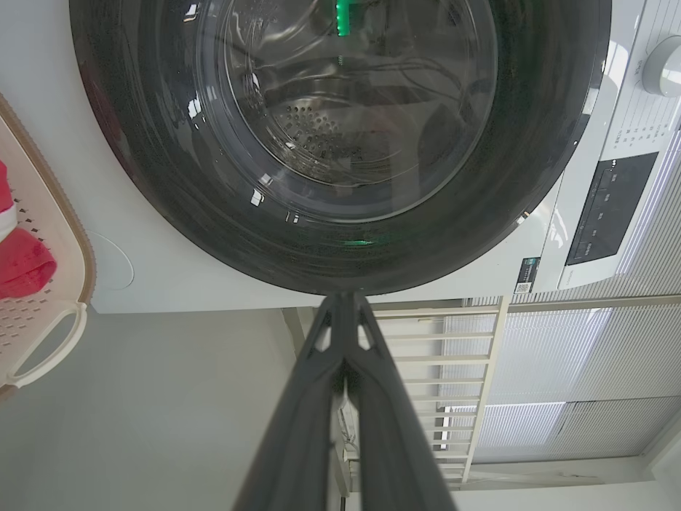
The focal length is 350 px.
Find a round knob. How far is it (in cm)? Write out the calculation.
Pixel: (672, 65)
Edges: (666, 96), (680, 36)
Apparent size = sqrt((680 - 666)^2 + (96 - 36)^2) = 62 px
Real size: about 5.1 cm
Depth = focal length * real size / apparent size = 350 * 5.1 / 62 = 28.8 cm
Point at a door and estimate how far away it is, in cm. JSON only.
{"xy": [143, 154], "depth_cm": 36.7}
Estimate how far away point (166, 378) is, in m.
0.783
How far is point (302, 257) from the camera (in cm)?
44.6
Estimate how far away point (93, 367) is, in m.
0.571
